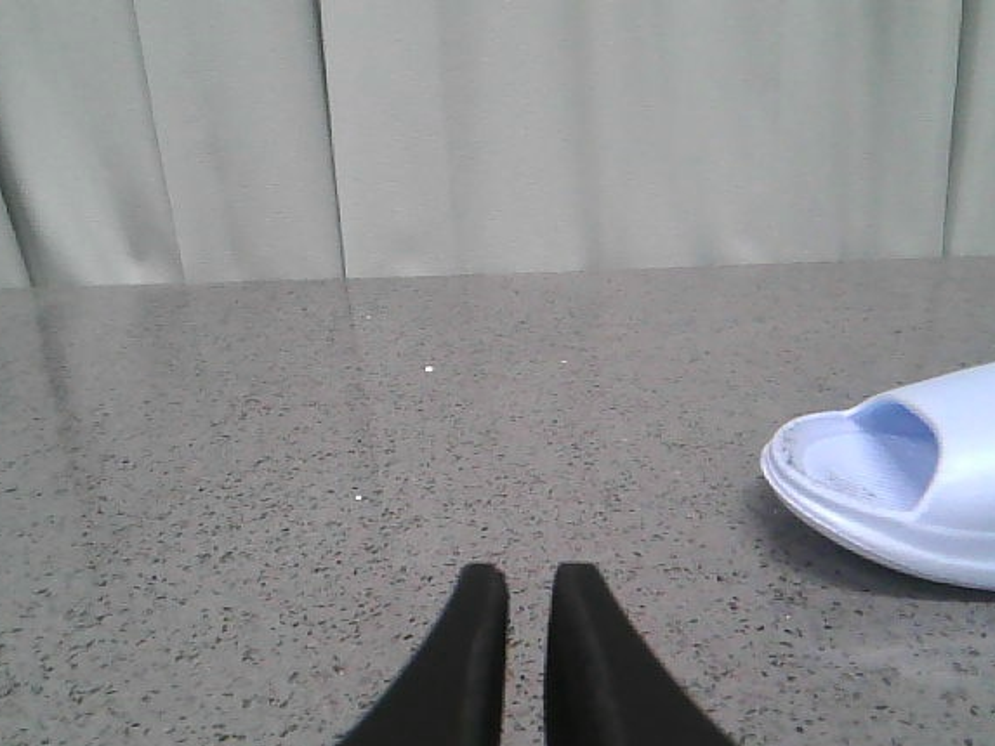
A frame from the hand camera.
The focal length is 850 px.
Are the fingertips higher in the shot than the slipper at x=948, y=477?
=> No
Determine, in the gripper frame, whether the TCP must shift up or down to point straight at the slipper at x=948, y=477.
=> Down
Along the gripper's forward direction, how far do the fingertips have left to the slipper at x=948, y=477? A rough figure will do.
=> 13 centimetres
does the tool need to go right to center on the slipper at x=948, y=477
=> Yes
